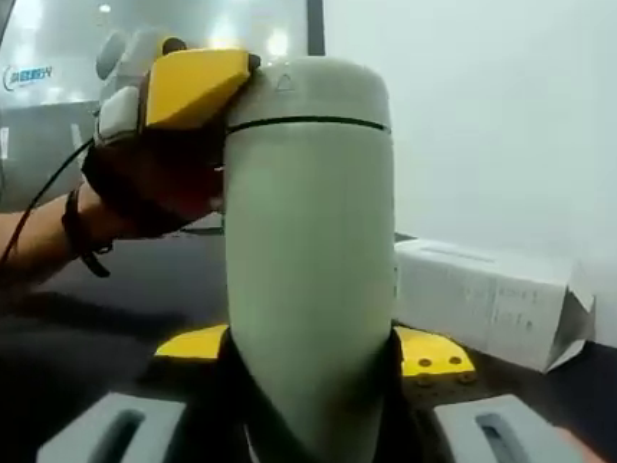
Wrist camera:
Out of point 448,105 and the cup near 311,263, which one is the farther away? Farther: point 448,105
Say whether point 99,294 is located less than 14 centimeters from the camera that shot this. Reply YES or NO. NO.
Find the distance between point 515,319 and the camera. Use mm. About 166 millimeters.
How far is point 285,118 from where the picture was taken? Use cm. Its depth is about 7.5 centimeters.
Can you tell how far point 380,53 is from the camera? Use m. Around 0.680 meters.
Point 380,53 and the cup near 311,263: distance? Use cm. 78.4 centimeters
